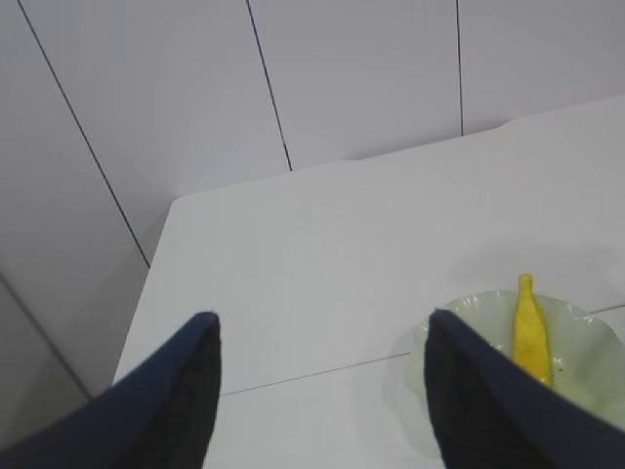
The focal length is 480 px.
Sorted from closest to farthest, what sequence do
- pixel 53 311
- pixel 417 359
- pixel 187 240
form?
pixel 417 359
pixel 187 240
pixel 53 311

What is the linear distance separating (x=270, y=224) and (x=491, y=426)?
33.86 inches

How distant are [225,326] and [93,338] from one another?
0.778 metres

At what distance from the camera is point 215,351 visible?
113mm

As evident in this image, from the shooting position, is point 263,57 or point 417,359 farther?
point 263,57

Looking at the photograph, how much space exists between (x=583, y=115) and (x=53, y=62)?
1097 millimetres

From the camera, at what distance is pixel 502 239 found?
0.747 meters

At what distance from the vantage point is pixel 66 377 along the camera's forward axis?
4.382 ft

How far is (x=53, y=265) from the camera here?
1176 millimetres

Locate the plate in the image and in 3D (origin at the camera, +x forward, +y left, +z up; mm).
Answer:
[586,392], at (493, -278, -176)

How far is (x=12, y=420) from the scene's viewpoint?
1134 millimetres

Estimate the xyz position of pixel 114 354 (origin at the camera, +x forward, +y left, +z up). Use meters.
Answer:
(1.341, 0.550, -0.375)

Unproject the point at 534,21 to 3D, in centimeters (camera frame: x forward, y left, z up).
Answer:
(99.7, -45.5, 40.7)

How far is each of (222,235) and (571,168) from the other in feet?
2.169

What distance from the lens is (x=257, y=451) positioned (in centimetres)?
52.1

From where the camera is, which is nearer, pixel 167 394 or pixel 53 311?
pixel 167 394

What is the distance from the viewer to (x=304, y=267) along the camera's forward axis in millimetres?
791

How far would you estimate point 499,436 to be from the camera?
0.077 m
